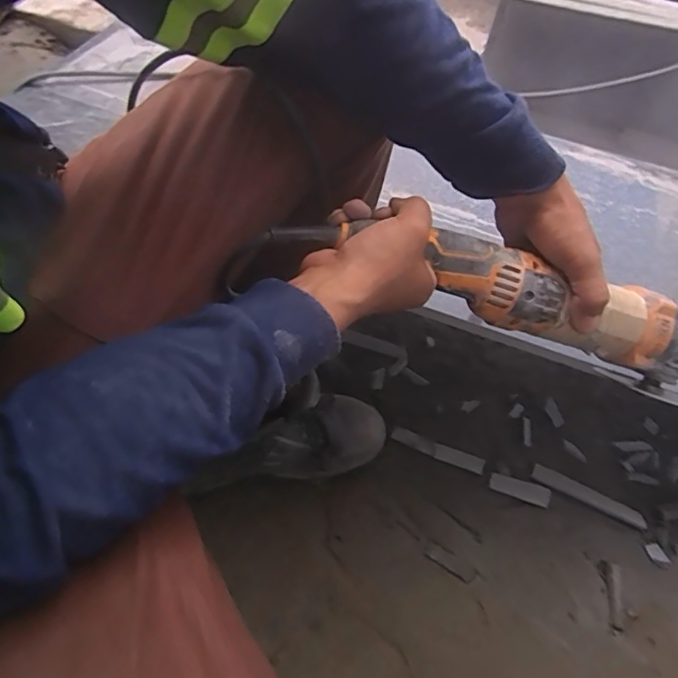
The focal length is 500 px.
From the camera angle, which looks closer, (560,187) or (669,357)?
(560,187)

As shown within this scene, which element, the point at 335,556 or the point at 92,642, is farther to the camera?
the point at 335,556

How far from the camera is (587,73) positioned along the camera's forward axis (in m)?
0.913

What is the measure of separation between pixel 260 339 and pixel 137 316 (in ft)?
0.299

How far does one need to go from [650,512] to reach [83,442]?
2.275 ft

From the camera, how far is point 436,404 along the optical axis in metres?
0.720

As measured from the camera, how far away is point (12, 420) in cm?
22.6

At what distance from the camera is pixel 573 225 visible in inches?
15.98

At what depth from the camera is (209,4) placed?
0.970 feet

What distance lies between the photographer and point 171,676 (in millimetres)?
205

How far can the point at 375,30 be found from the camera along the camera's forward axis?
332mm

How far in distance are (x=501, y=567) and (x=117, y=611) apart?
1.661 feet

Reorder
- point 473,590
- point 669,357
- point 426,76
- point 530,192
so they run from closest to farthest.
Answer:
point 426,76 < point 530,192 < point 669,357 < point 473,590

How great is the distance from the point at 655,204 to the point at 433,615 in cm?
60.4

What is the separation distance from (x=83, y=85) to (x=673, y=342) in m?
0.839

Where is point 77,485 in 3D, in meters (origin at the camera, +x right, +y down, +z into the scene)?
(-0.113, 0.063, 0.218)

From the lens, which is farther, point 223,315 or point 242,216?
point 242,216

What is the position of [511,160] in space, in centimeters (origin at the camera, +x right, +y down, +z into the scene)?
(13.5, -13.9, 39.3)

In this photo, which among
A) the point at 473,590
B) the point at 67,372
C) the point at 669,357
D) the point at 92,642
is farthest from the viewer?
the point at 473,590

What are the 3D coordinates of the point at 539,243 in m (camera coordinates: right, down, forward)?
(0.171, -0.081, 0.428)

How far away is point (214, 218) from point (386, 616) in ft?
1.590

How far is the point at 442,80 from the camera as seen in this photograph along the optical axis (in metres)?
0.356

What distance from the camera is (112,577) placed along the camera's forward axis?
9.55 inches
